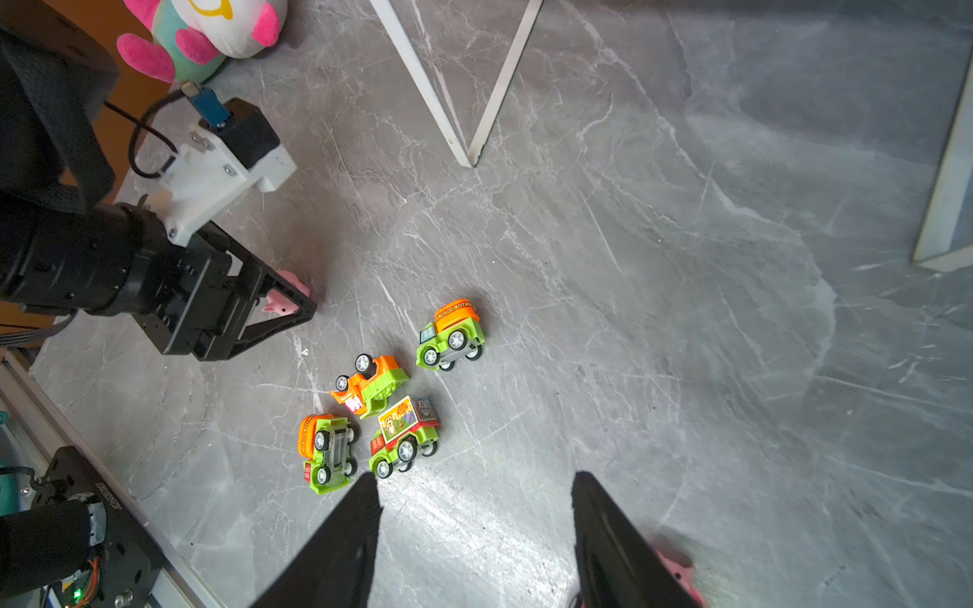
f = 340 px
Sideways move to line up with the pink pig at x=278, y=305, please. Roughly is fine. 165 millimetres to the left.
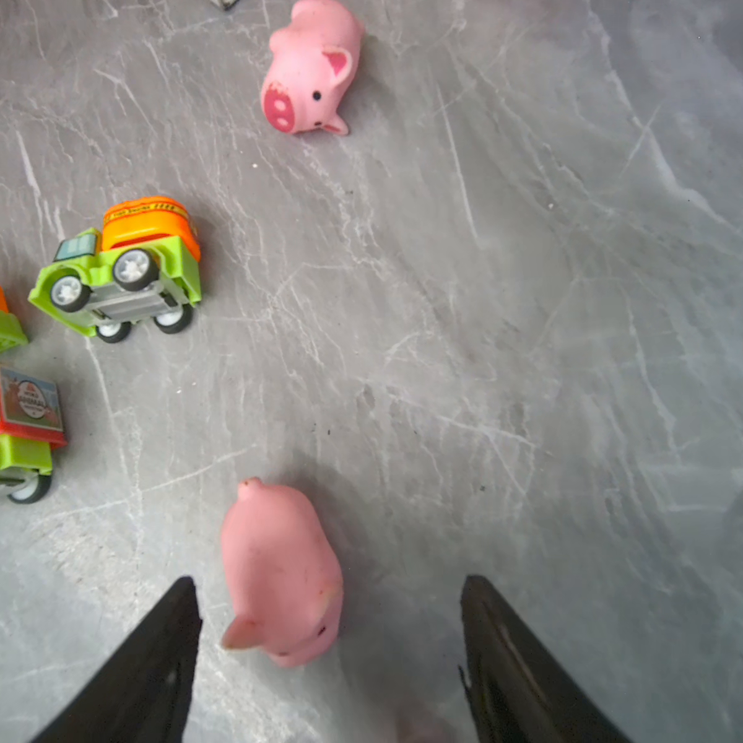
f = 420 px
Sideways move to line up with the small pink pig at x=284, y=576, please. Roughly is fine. 13 millimetres to the left.
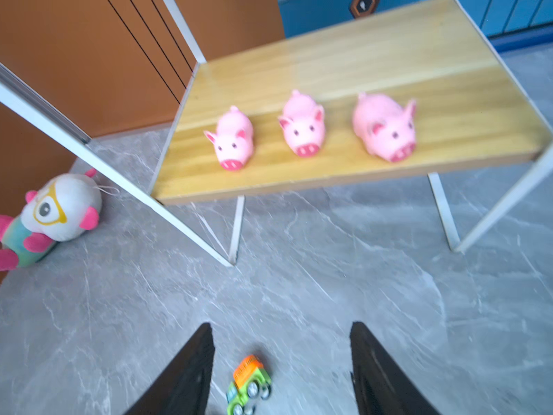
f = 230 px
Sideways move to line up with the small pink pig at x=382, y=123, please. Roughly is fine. 59 millimetres to the right.
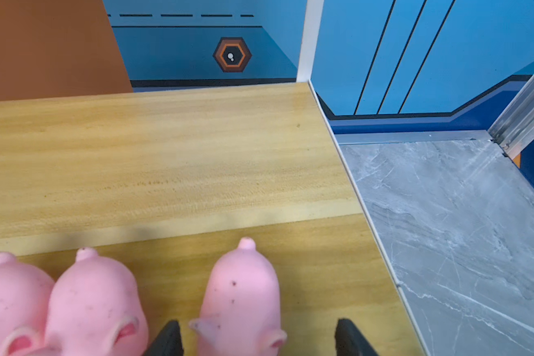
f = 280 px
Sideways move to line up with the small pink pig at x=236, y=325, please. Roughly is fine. 8 millimetres to the left.
